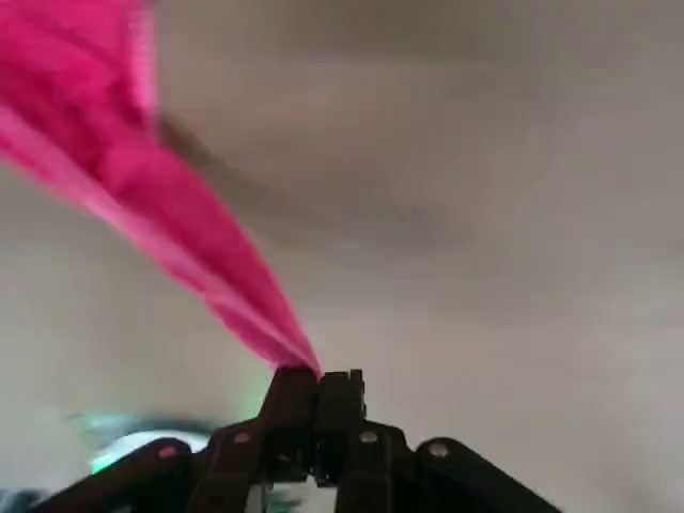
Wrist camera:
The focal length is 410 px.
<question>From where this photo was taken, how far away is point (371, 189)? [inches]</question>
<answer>8.6 in</answer>
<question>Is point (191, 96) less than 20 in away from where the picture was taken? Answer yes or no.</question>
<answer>yes</answer>
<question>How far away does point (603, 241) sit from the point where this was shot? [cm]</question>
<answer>23.3 cm</answer>
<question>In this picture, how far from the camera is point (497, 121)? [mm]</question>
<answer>189 mm</answer>
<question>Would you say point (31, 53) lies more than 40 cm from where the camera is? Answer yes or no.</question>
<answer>no</answer>
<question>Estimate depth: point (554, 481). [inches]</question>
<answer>18.9 in</answer>
